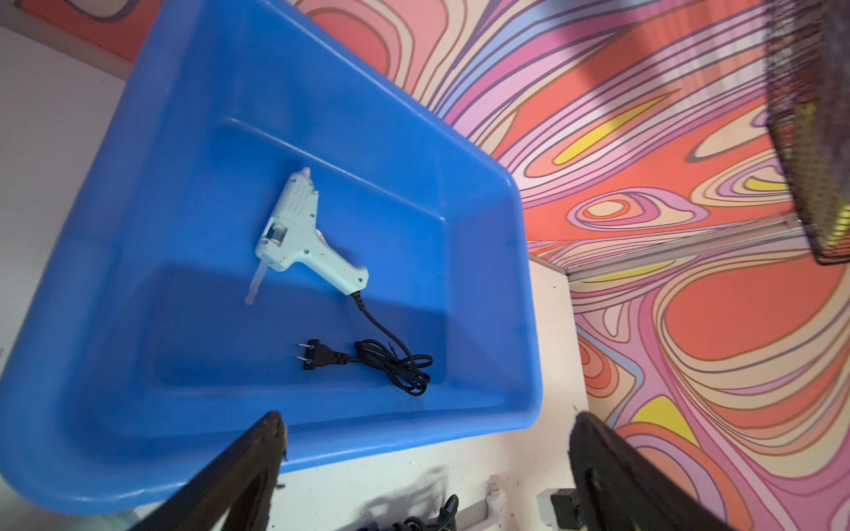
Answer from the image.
Question: Quick check: fingertips to the blue storage box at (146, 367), along the approach axis, how far in mm?
Answer: 99 mm

Question: how far till the fingertips are even with the teal glue gun
Report lengths in mm.
Answer: 205 mm

Question: How much lateral travel brings the tool tip in line with the teal glue gun in mm?
Answer: 133 mm left

Question: sideways offset the blue storage box vs gripper
Report lengths in mm.
Answer: 206 mm left

